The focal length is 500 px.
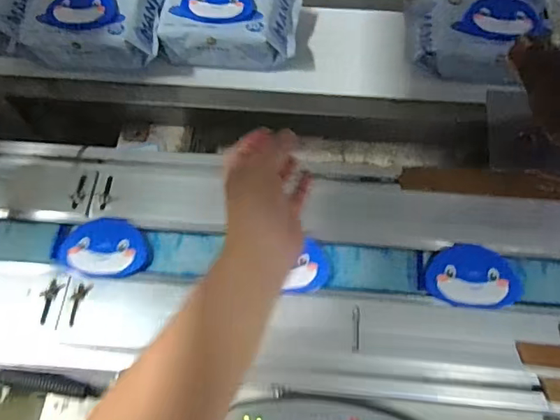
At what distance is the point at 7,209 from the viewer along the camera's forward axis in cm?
58.2

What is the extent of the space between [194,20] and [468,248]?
43.5 cm

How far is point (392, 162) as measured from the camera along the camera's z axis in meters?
0.764

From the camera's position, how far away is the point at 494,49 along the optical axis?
2.048 feet

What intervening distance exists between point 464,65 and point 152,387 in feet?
1.780

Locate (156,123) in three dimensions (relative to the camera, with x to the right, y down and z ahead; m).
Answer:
(-0.180, -0.127, 0.736)

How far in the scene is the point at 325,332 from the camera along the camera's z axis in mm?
506

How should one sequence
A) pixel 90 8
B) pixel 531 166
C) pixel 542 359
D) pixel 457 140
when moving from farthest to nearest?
pixel 457 140 → pixel 90 8 → pixel 531 166 → pixel 542 359

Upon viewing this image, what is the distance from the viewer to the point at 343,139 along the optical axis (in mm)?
818

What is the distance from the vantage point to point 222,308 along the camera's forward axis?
0.357m

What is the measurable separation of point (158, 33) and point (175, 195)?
9.14 inches

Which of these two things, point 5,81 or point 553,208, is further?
point 5,81

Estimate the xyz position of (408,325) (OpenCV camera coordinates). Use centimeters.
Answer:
(13.0, 11.7, 50.9)

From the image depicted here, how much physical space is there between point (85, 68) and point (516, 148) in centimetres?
56.6

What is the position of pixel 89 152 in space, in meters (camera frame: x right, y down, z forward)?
(-0.231, -0.070, 0.610)

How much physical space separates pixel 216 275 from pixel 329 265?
205 millimetres

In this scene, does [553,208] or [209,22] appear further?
[209,22]

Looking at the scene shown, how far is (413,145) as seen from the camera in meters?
0.794

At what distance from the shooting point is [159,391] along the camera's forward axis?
1.089ft

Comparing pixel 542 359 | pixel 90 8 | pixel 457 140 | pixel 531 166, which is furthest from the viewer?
pixel 457 140

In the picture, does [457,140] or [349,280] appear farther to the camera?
[457,140]

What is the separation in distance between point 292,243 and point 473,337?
0.808 ft

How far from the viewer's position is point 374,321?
1.675 feet
